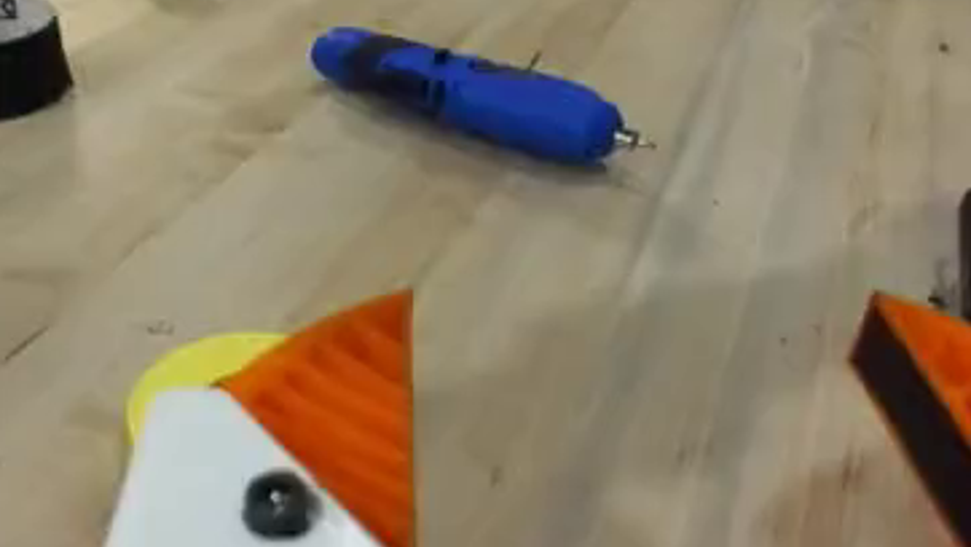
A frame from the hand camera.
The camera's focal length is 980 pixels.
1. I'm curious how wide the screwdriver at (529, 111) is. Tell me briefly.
From the image, the width of the screwdriver at (529, 111) is estimated at 4.2 centimeters.
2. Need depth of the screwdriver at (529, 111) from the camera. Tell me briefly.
The screwdriver at (529, 111) has a depth from the camera of 55.5 centimeters.
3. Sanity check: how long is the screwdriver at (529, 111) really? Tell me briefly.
At full length, the screwdriver at (529, 111) measures close to 21.2 centimeters.
